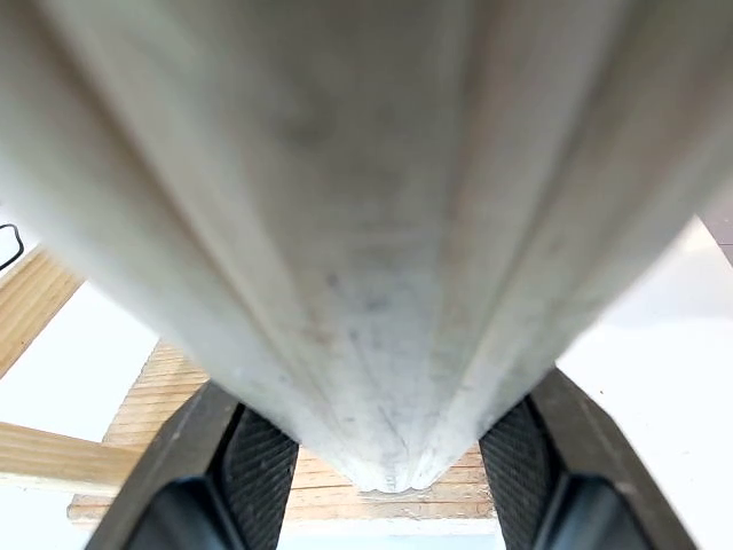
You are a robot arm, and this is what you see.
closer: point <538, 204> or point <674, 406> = point <538, 204>
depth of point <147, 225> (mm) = 40
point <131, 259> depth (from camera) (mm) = 43
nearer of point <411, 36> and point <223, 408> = point <411, 36>
